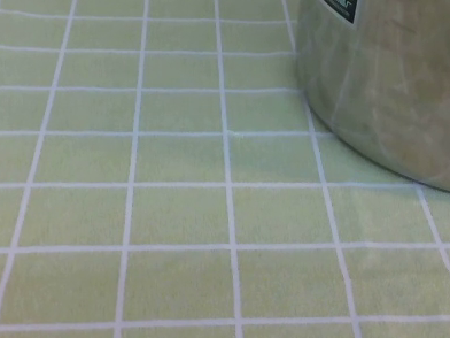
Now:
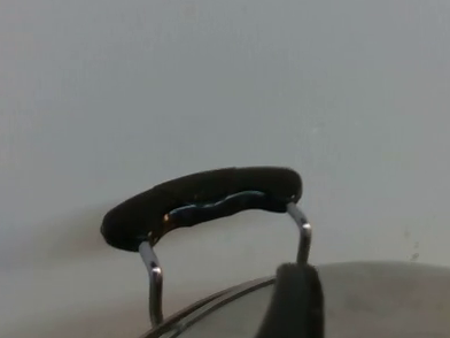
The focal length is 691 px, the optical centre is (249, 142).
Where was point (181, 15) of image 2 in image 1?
out of view
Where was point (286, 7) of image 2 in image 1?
out of view
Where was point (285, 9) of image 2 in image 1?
out of view
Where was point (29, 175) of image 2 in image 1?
out of view
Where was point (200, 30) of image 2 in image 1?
out of view
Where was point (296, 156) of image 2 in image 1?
out of view
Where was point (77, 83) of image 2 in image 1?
out of view
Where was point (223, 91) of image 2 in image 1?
out of view
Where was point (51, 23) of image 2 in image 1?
out of view
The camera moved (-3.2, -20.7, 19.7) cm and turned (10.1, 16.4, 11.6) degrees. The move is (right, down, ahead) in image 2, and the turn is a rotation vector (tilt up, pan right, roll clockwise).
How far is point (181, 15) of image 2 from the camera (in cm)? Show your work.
Match in image 1: out of view, so can't triangulate
Depth by eye: about 30.7 cm
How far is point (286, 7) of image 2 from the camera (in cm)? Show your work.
Match in image 1: out of view, so can't triangulate
Depth by eye: about 31.9 cm
